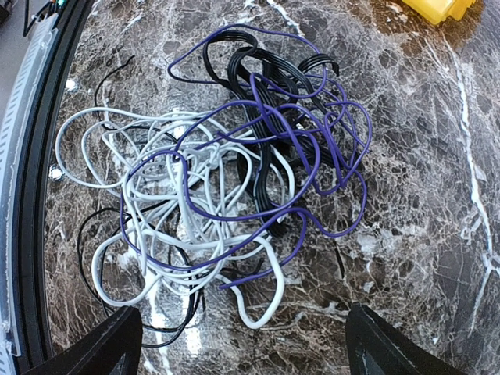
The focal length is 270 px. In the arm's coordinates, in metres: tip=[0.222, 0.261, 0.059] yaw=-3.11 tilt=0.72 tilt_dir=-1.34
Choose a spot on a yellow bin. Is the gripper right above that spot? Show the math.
Yellow bin: pixel (436, 11)
Going straight down, the gripper lands at: (259, 303)
Gap right in the image ≈ 0.141 m
Gap up in the image ≈ 0.181 m
Image right, in the arm's axes = (cos(yaw), sin(yaw)) = (cos(-3.11), sin(-3.11)) = (-1.000, -0.032)
Image up, in the arm's axes = (-sin(yaw), cos(yaw)) = (0.032, -1.000)
Move = gap right × image right + gap up × image up = 0.141 × (-1.000, -0.032) + 0.181 × (0.032, -1.000) = (-0.135, -0.186) m
New position = tip + move = (0.222, 0.261) + (-0.135, -0.186) = (0.087, 0.075) m
Length of the move = √((-0.135)² + (-0.186)²) = 0.230 m
Lined up (within 0.02 m)? 0.230 ≥ 0.02, so no
